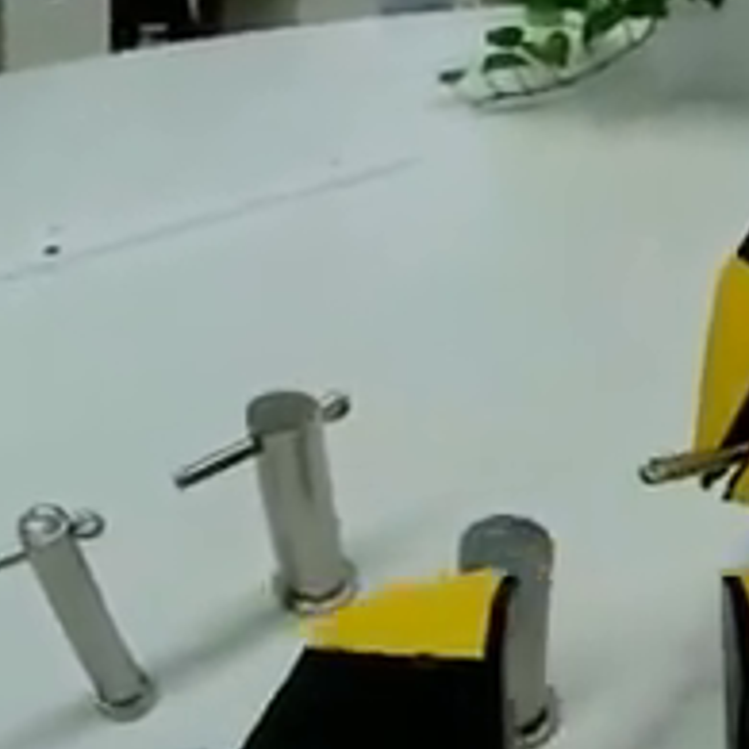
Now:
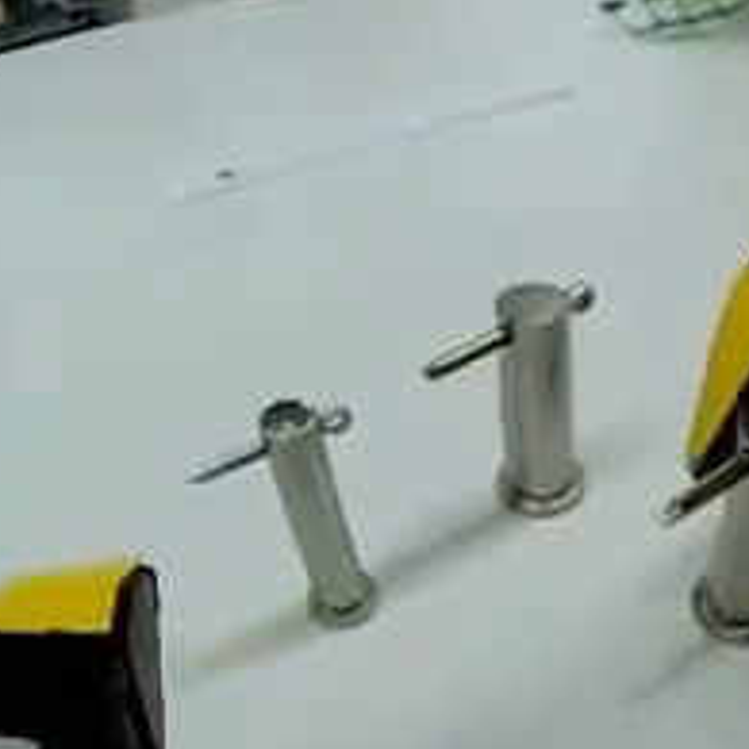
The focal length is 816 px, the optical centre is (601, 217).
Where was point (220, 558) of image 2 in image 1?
[16, 646]
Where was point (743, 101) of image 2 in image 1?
[571, 175]
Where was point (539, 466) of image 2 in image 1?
[308, 568]
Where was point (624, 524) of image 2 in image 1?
hidden
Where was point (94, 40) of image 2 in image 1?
out of view
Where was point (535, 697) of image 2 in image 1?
out of view
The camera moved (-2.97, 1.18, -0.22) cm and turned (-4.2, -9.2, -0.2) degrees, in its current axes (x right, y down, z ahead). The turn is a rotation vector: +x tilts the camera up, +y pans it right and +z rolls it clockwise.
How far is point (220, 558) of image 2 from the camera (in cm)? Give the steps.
Same point in image 1: (16, 646)
Lens distortion: too large to triangulate
Estimated depth ≈ 19.4 cm
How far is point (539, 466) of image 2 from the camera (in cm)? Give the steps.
Same point in image 1: (308, 568)
Lens distortion: too large to triangulate
Estimated depth ≈ 21.4 cm
